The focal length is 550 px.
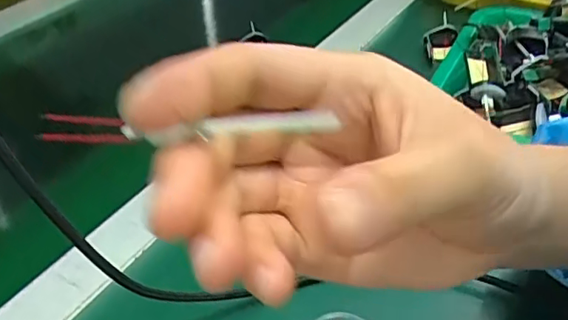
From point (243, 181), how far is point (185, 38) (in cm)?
114.8

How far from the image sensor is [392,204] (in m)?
0.129

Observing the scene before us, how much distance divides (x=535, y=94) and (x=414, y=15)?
0.168 meters

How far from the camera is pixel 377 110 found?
16.5 centimetres

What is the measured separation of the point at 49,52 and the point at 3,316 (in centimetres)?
104.6

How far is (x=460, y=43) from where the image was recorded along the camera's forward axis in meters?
0.543

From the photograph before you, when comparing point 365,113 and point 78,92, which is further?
point 78,92

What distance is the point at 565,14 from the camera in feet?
1.697

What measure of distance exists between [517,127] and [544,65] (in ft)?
0.197

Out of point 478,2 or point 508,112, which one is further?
point 478,2

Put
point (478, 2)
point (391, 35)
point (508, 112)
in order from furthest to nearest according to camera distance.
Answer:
1. point (478, 2)
2. point (391, 35)
3. point (508, 112)

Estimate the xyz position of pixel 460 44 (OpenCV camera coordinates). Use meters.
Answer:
(0.174, -0.113, 0.543)

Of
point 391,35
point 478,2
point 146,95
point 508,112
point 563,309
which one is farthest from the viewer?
point 478,2

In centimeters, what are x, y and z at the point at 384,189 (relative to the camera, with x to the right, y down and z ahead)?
(2.4, 0.7, 13.1)

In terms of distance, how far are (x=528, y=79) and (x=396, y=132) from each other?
0.353m

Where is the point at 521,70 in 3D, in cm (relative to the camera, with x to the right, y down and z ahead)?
(20.1, -7.6, 46.7)

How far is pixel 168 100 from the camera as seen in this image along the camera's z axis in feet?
0.424

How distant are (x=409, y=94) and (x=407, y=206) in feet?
0.154

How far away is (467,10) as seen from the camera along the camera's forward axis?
2.277ft

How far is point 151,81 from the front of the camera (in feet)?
0.413

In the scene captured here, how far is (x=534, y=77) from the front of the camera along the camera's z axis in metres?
0.466

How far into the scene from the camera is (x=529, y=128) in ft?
1.453
